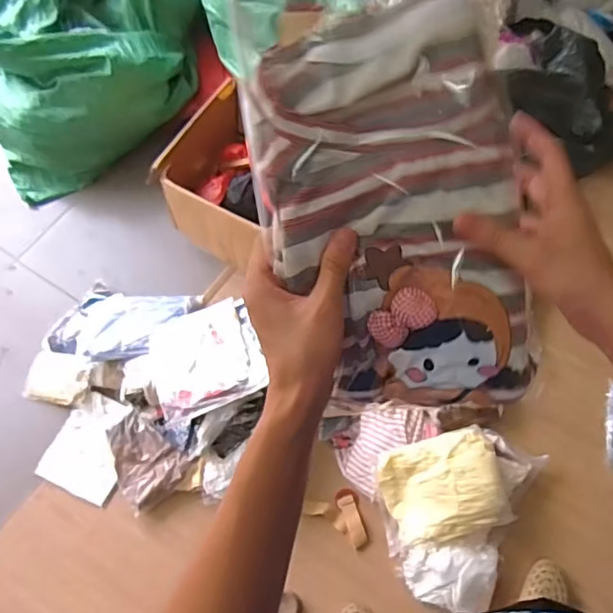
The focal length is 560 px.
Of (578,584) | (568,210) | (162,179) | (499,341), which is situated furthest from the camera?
(162,179)

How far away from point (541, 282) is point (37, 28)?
76.45 inches

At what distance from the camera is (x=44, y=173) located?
1964 mm

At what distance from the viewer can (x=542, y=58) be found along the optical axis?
5.470 ft

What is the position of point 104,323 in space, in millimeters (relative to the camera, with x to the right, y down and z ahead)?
(-561, 57, 1726)

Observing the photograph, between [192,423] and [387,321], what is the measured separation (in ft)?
3.71

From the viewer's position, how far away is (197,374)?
4.838 feet

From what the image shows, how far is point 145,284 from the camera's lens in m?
1.89

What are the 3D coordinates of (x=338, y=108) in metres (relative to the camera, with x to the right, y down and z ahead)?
(0.023, -0.126, 0.368)

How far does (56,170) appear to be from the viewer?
6.341 ft

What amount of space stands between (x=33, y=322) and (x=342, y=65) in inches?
67.12

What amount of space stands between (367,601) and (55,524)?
2.787 ft

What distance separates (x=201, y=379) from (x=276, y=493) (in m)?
1.10

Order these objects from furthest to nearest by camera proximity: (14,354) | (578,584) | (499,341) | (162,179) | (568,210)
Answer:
(14,354), (162,179), (578,584), (499,341), (568,210)

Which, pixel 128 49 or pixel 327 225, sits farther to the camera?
pixel 128 49

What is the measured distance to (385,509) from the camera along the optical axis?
54.66 inches

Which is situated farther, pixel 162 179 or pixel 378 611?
pixel 162 179

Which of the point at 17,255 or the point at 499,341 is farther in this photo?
the point at 17,255

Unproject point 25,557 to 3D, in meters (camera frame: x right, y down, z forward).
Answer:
(-0.709, 0.656, 1.556)

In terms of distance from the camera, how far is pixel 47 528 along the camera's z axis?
62.03 inches

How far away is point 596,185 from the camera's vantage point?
5.297 feet

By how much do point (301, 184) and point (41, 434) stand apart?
1.57m

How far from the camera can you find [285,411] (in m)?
0.39
